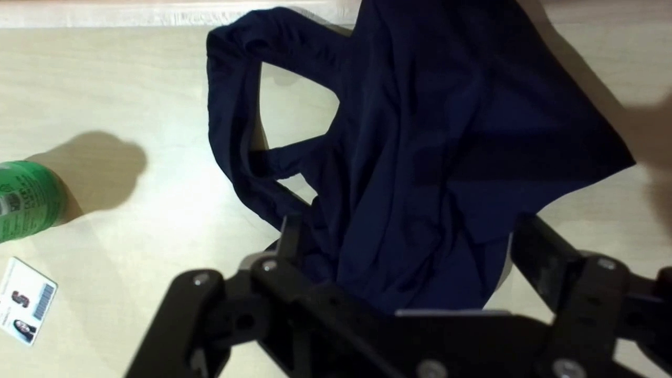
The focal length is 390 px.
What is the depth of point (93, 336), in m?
0.382
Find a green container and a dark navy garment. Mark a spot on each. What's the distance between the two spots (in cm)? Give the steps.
Green container: pixel (28, 202), depth ≈ 31.7 cm
Dark navy garment: pixel (415, 121), depth ≈ 23.3 cm
Difference across the image ≈ 30.6 cm
Depth difference = 31.7 − 23.3 = 8.4 cm
Distance = √(difference across the image² + depth difference²) = √(30.6² + 8.4²) = 31.7 cm
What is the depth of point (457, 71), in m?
0.226
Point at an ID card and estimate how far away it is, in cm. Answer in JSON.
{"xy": [28, 302], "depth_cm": 38.7}
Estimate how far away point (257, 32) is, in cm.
28.3
